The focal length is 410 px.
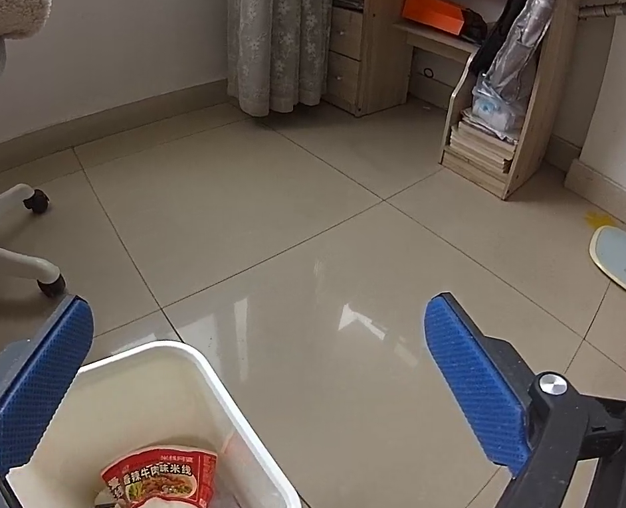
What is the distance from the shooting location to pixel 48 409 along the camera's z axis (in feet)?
0.252

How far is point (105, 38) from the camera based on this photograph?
0.996 metres

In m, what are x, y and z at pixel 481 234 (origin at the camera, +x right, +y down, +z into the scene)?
(0.409, -0.034, 0.937)

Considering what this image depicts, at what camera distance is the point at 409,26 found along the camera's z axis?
1.196m

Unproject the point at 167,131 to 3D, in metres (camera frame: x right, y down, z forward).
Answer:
(-0.464, -0.388, 1.212)

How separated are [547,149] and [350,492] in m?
1.219

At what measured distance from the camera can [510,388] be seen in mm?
78

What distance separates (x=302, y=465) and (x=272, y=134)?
975 mm

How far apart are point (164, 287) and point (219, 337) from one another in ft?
0.529

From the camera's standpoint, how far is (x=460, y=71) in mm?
1369

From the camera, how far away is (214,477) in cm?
45.3

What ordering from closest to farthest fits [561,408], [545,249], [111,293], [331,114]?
[561,408] < [111,293] < [545,249] < [331,114]

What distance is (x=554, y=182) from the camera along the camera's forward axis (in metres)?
1.143

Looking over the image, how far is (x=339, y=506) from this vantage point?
1.639ft

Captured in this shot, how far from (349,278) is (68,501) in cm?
63.1

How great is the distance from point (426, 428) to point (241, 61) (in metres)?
1.083

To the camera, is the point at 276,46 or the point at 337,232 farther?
the point at 276,46

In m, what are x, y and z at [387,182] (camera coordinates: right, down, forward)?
(0.201, -0.187, 1.083)

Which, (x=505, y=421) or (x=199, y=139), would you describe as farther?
(x=199, y=139)

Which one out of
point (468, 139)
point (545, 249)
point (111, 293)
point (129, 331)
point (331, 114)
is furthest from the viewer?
point (331, 114)

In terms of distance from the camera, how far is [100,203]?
91.7 centimetres

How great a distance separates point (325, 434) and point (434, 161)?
886 mm

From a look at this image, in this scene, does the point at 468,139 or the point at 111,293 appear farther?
the point at 468,139
